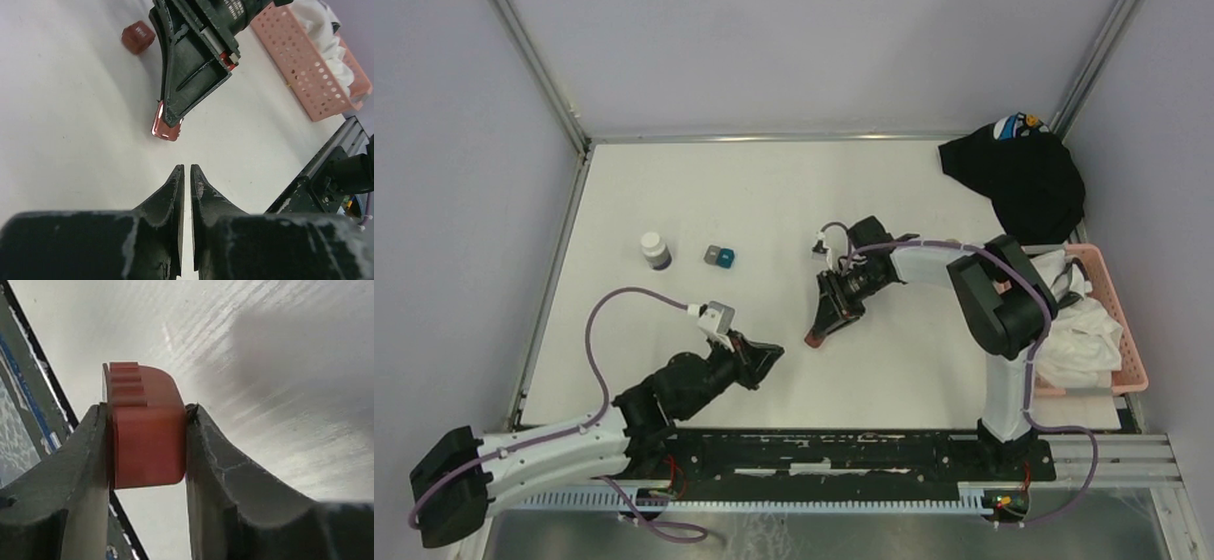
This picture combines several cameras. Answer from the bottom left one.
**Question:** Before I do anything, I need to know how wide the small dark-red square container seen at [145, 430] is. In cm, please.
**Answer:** 2.1 cm wide.

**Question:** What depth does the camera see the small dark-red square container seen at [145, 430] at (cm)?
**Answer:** Its depth is about 12.6 cm.

